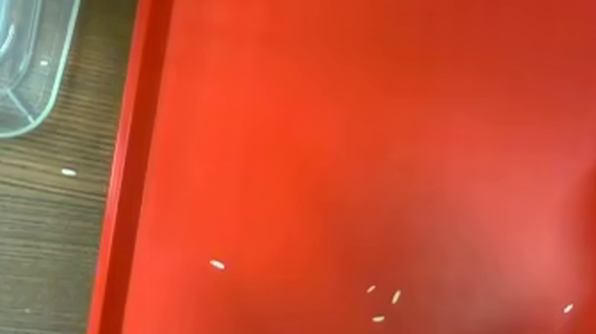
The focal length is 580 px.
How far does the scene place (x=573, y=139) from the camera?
0.32 m

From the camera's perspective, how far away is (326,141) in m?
0.28

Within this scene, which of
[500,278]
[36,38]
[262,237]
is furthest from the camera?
[500,278]

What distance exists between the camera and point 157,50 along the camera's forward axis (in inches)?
10.28

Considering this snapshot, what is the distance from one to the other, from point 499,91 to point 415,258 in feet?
0.32

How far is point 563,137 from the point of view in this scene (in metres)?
0.32

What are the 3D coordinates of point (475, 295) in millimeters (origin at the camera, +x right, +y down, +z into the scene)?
(94, 68, 306)

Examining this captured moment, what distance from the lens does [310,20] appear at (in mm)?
281

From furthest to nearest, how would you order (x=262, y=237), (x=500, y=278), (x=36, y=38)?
(x=500, y=278) > (x=262, y=237) > (x=36, y=38)

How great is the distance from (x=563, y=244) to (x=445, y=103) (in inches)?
4.09

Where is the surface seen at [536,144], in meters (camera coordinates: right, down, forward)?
(0.127, -0.012, 0.316)

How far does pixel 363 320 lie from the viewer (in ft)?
0.95

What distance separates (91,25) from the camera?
0.26 metres

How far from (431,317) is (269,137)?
0.13 m

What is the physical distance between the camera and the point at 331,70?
0.28m

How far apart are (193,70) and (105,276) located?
0.331ft

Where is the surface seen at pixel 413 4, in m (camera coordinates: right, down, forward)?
(0.057, -0.081, 0.296)

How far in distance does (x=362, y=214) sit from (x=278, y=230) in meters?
0.04

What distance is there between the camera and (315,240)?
0.924 ft

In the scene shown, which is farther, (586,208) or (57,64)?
(586,208)

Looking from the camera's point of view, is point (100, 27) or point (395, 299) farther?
point (395, 299)

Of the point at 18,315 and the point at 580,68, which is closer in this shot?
the point at 18,315

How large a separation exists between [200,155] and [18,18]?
9.6 cm
